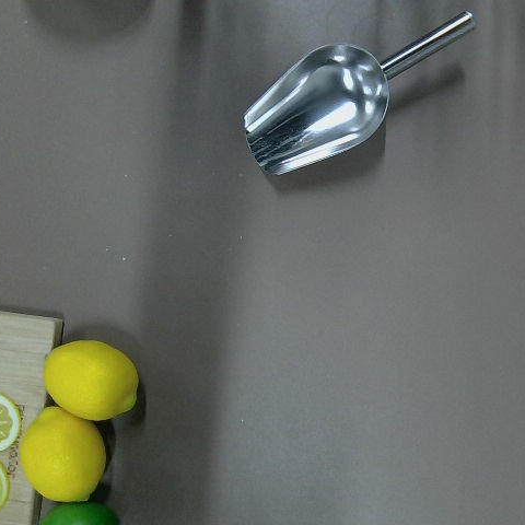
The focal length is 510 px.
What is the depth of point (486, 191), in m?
0.510
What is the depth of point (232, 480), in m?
0.499
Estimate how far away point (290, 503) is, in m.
0.499
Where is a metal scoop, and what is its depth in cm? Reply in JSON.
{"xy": [325, 106], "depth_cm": 48.9}
